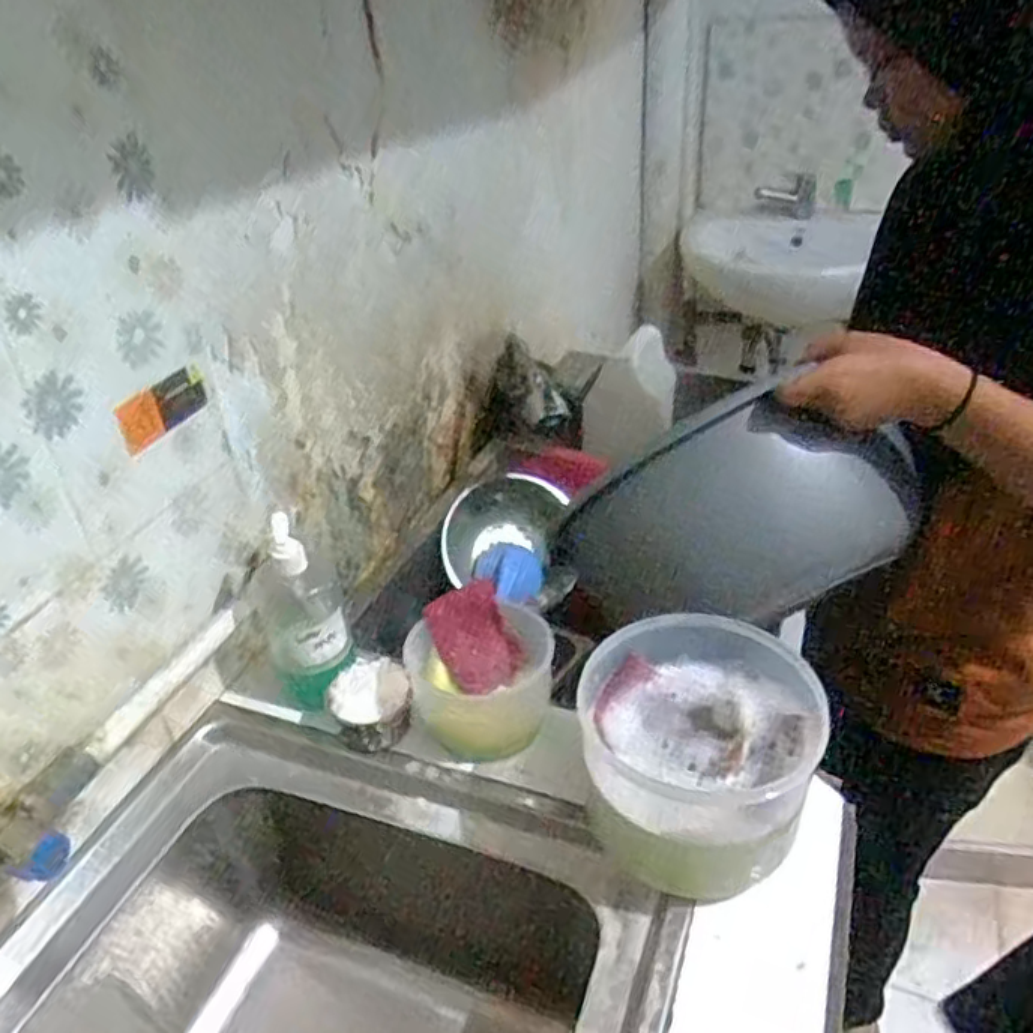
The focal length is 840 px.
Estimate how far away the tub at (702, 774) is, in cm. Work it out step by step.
Edge pixels: (699, 612), (699, 903)
True size ≈ 20.7 cm
Apparent size = 903 - 612 = 291 px
Depth = focal length · true size / apparent size = 840 · 20.7 / 291 = 59.8 cm
